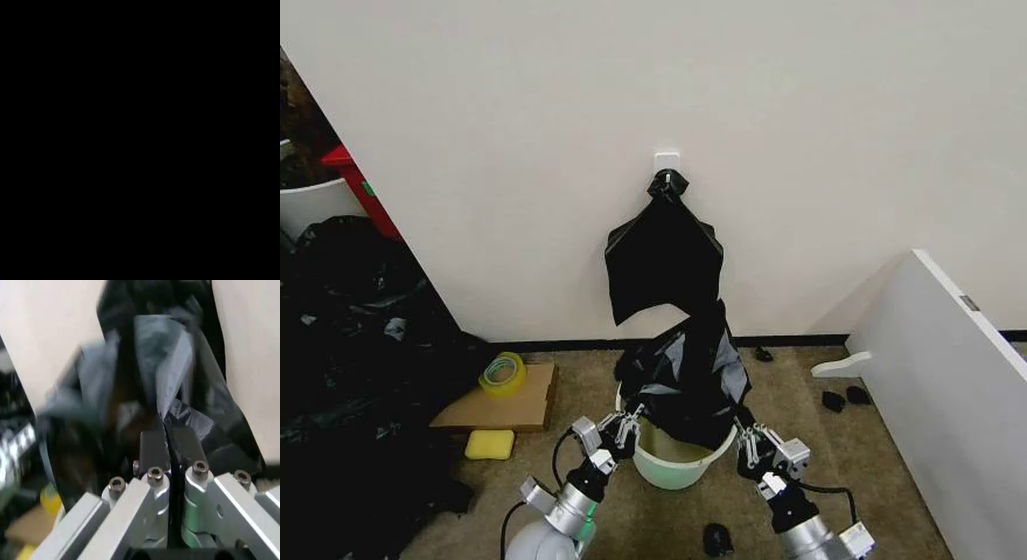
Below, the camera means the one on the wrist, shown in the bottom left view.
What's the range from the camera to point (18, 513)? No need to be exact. 69 cm
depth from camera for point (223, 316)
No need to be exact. 42 cm
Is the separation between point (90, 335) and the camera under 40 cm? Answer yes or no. no
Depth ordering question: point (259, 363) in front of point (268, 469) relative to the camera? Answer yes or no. yes
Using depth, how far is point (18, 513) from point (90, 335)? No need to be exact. 55 cm
